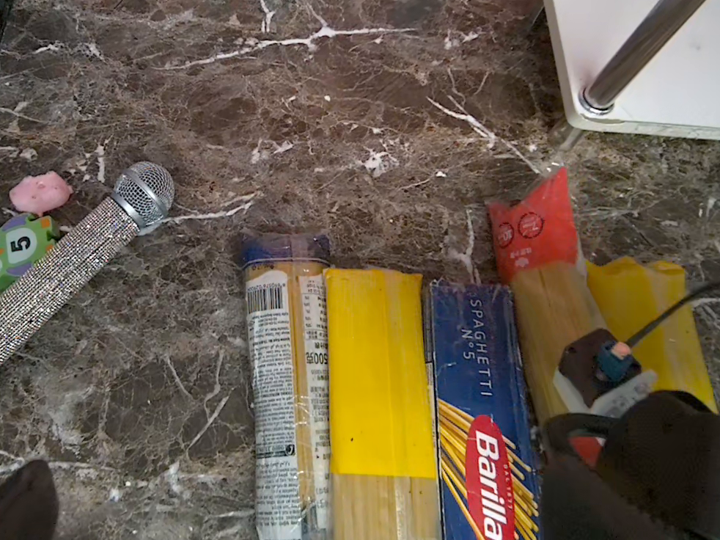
- Which direction in the image, down or up, should the dark blue Barilla box at (488, 464) be moved toward the glittery microphone?
- up
- For the owl toy at (7, 254) to reach the location of the glittery microphone at (55, 279), what distances along the camera's left/right, up/down and forward/back are needed?
- right 0.054 meters, then down 0.015 meters, then back 0.029 meters
- which direction does the owl toy need to be dragged to reach the dark blue Barilla box at (488, 464), right or left?
- right
